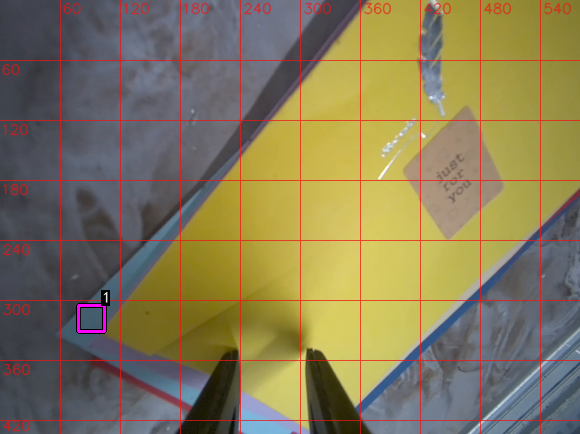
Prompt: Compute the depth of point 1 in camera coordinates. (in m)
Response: Somewhere near 0.078 metres.

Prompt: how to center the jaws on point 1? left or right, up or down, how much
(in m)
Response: The move is 0.058 metres to the left and 0.028 metres up.

